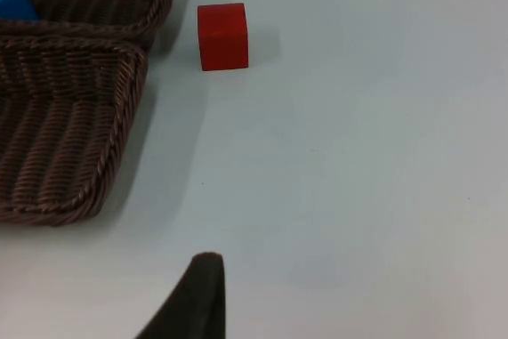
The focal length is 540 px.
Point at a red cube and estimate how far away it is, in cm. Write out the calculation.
Pixel: (223, 35)
Opposite edges: (220, 4), (225, 69)
Apparent size = √((225 - 220)² + (69 - 4)²) = 65 px
Real size ≈ 6.6 cm
Distance from the camera = focal length · real size / apparent size = 540 · 6.6 / 65 = 54.8 cm
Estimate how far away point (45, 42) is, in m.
0.512
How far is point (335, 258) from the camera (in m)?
0.429
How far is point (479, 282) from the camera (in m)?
0.413
